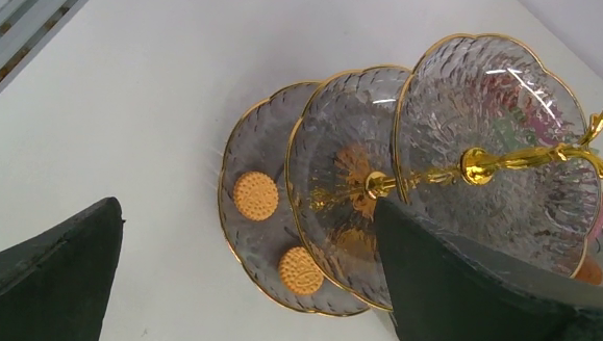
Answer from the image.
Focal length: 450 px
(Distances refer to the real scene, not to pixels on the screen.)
The distance of the point at (162, 287) from the point at (303, 28) is about 12.8 inches.
The distance of the point at (40, 164) from the point at (148, 226) is about 4.4 inches.
The distance of the point at (179, 18) from the point at (362, 95) is about 9.1 inches.
The z-distance from the camera to the point at (162, 287) is 16.1 inches.
The camera is separated from the point at (148, 226) by 16.2 inches.
The nearer to the camera, of the point at (40, 164) and the point at (283, 81), is the point at (40, 164).
Measured from the camera, the point at (303, 28) is 20.5 inches away.
The image puts the point at (179, 18) at a depth of 18.0 inches.
